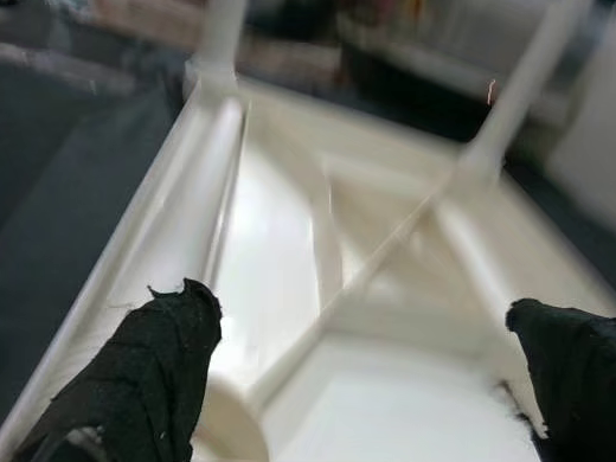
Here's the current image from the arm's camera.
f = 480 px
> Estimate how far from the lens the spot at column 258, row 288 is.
27.6 cm.
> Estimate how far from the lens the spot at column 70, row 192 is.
32.5 cm.
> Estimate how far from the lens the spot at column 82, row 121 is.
40.9 cm.
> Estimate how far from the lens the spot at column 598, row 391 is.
7.2 cm.
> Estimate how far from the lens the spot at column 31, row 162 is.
34.0 cm.
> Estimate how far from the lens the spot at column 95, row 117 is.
42.1 cm.
